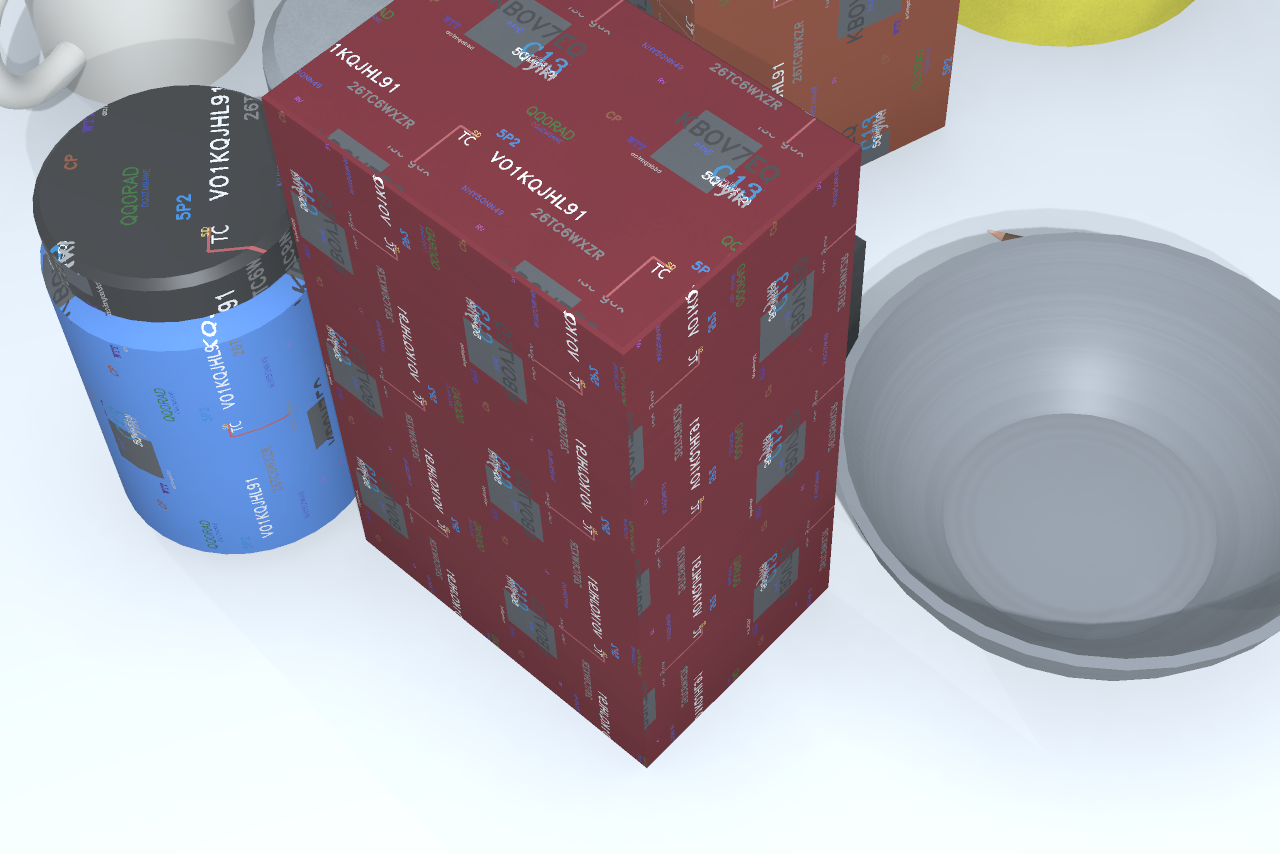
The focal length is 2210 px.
Looking at the jar @ x=193, y=318 and the box @ x=579, y=335, what sits nearer the lens is the box.
The distance between the lens and pixel x=1271, y=806 is 52 centimeters.
The distance between the lens and the bowl @ x=1075, y=453 is 58 centimeters.
The distance of the box @ x=579, y=335 from the bowl @ x=1075, y=453 is about 21 centimeters.
Looking through the camera, pixel x=1206, y=481 is about 57 centimeters away.
The estimated distance from the jar @ x=193, y=318 to pixel x=1206, y=481 is 26 centimeters.
The image puts pixel x=921, y=810 at a depth of 53 centimeters.
